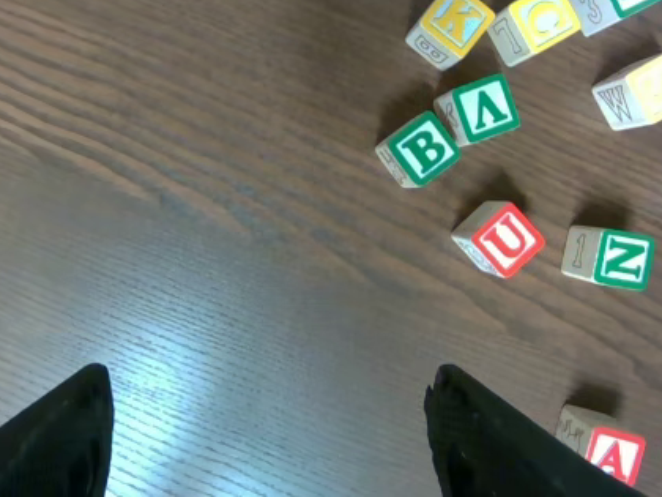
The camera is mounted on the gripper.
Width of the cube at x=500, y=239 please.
39 millimetres.

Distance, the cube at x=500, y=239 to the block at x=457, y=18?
118 millimetres.

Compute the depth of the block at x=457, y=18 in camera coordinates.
266 millimetres.

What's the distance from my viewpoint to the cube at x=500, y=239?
270 millimetres.

